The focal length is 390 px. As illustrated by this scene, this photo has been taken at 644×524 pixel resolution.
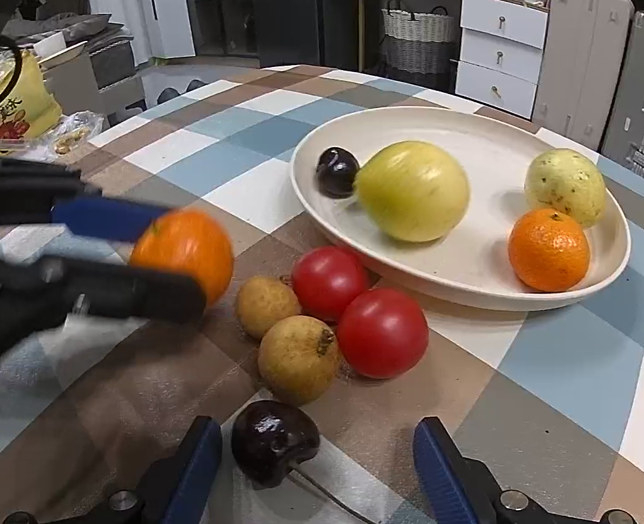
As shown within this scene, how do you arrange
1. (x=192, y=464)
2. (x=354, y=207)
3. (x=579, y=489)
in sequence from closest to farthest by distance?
(x=192, y=464)
(x=579, y=489)
(x=354, y=207)

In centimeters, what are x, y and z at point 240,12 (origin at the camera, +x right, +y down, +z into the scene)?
(-54.9, -177.8, 226.6)

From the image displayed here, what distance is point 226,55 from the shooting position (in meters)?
2.57

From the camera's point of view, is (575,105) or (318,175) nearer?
(318,175)

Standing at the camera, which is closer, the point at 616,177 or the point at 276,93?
the point at 616,177

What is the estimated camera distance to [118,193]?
10.84 inches

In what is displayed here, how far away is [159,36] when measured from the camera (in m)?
2.86

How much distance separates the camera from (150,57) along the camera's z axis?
10.042 ft

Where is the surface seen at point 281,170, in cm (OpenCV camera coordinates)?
(-2.9, -6.6, 27.2)

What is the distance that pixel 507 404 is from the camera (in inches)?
5.24

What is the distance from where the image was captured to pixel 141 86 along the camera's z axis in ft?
5.45

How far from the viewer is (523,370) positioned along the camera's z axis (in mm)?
144

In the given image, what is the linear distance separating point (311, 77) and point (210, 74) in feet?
7.70

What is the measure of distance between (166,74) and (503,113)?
301.0cm

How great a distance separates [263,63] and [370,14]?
79.1 centimetres

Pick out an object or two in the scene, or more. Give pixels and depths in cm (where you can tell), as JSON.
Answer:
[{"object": "cream plate", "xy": [614, 266], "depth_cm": 15.9}, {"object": "yellow snack bag", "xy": [8, 115]}, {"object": "dark cherry", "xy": [276, 443], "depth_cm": 10.6}]

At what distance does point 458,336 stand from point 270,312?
8.1 centimetres

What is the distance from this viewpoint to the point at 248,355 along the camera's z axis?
6.07 inches
